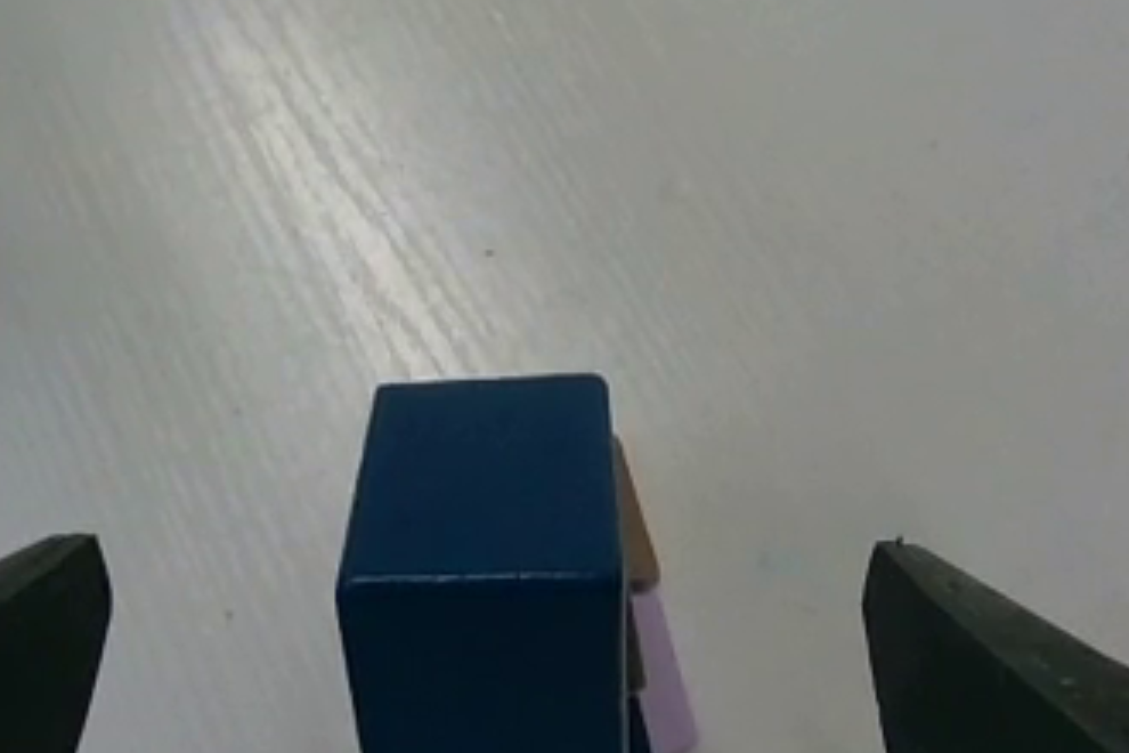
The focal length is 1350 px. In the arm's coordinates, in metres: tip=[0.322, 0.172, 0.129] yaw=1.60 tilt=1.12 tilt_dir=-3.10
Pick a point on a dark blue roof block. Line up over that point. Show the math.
Dark blue roof block: at (494, 604)
Spot straight below the gripper: (476, 573)
Error right in the image ≈ 0.003 m
Error up in the image ≈ -0.004 m
Image right, in the arm's axes = (cos(yaw), sin(yaw)) = (cos(1.60), sin(1.60)) = (-0.029, 1.000)
Image up, in the arm's axes = (-sin(yaw), cos(yaw)) = (-1.000, -0.029)
Move = error right × image right + error up × image up = 0.003 × (-0.029, 1.000) + (-0.004) × (-1.000, -0.029) = (0.004, 0.003) m
Target = tip + move = (0.322, 0.172) + (0.004, 0.003) = (0.326, 0.175) m
Distance to move = √(0.004² + 0.003²) = 0.005 m
Lined up to begin with (within 0.02 m)? 0.005 < 0.02, so yes
